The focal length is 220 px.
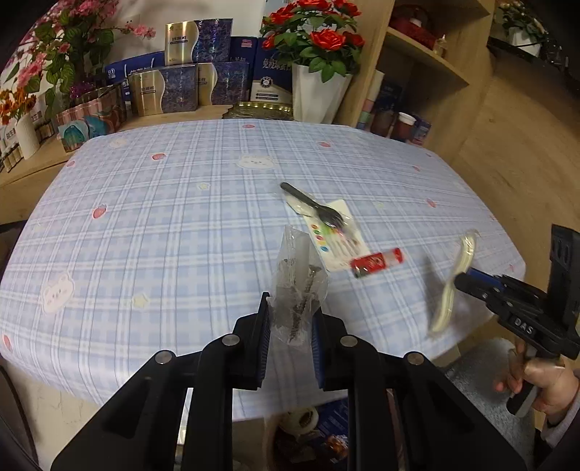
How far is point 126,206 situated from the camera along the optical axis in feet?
0.851

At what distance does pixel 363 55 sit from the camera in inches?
17.17

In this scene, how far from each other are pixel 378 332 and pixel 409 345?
0.046 m

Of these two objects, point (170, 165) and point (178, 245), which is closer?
point (178, 245)

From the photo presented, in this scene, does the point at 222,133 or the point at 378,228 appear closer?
the point at 378,228

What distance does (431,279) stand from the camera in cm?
27.1

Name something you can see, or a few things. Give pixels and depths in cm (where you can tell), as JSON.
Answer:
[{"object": "table", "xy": [181, 225], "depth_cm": 25.7}, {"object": "dark fork", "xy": [319, 208], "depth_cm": 28.7}, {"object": "card", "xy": [335, 236], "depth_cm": 27.3}, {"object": "red tube", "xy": [377, 261], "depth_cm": 25.9}, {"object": "clear bag", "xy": [298, 286]}]

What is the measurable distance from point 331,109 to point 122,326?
2.226 feet

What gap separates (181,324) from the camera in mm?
182

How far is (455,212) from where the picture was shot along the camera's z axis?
41.5cm

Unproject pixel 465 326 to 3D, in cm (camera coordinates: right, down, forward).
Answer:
(26.2, 12.7, 23.5)

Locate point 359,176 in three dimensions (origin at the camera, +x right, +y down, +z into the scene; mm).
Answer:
(137, -125, 406)

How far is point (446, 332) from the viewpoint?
22.3 cm

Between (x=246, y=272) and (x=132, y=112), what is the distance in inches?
30.22

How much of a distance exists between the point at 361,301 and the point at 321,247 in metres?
0.081

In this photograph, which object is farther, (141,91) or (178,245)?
(141,91)

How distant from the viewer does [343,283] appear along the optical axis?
0.243 m

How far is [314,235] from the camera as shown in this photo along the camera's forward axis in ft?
0.922
